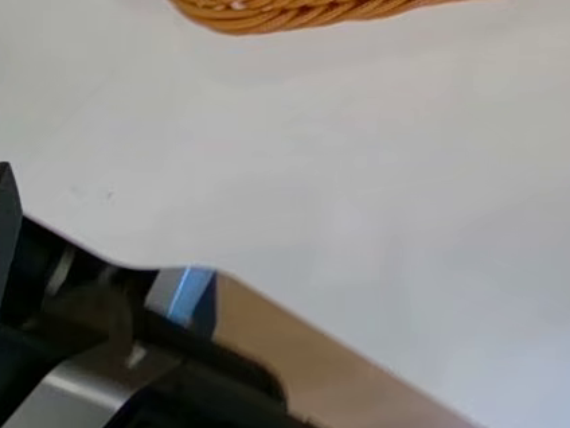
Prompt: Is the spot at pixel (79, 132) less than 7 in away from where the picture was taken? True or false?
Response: false

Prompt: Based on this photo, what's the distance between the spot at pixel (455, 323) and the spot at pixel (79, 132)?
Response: roughly 10.7 in

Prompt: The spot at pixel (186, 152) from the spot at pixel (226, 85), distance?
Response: roughly 1.4 in

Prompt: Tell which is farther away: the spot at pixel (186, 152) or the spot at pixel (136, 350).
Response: the spot at pixel (136, 350)

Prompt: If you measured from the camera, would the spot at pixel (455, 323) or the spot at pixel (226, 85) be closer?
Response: the spot at pixel (226, 85)

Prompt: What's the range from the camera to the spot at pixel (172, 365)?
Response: roughly 21.1 in

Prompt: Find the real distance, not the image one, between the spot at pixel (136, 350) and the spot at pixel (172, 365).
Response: roughly 1.4 in

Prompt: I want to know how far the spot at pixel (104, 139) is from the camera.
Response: roughly 14.8 in

